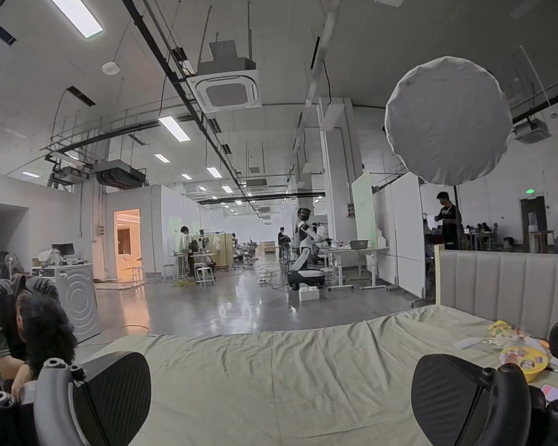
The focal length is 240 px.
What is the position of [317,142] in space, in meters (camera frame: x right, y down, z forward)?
(1.235, -2.626, 7.377)

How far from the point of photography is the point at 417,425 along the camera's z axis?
37.9cm

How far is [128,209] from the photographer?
666.1cm

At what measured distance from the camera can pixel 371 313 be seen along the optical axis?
8.618ft

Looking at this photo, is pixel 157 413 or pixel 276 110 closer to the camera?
pixel 157 413

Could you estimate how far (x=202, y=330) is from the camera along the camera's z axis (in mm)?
2568

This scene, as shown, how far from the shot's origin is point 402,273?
3340mm

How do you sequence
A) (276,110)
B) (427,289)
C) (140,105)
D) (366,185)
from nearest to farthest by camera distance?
1. (427,289)
2. (366,185)
3. (140,105)
4. (276,110)

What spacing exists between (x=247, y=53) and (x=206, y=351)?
5729 mm

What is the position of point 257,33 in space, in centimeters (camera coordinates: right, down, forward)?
(-46.6, -396.3, 394.4)

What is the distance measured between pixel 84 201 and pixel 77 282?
576.0 cm

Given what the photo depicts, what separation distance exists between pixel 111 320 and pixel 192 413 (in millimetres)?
3240

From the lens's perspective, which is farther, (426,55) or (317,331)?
(426,55)

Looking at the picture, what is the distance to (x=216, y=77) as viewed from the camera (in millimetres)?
2892

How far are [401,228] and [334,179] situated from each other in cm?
321.1

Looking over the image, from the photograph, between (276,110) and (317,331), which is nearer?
(317,331)

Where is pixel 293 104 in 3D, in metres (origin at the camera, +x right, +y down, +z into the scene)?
(0.418, -3.579, 6.610)

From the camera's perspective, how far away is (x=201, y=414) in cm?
51.2

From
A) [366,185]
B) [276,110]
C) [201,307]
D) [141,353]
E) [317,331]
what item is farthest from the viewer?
[276,110]

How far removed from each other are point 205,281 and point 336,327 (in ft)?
15.981

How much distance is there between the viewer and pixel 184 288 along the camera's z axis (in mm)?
5123

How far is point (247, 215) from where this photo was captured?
25.183ft

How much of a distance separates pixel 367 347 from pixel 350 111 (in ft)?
22.880
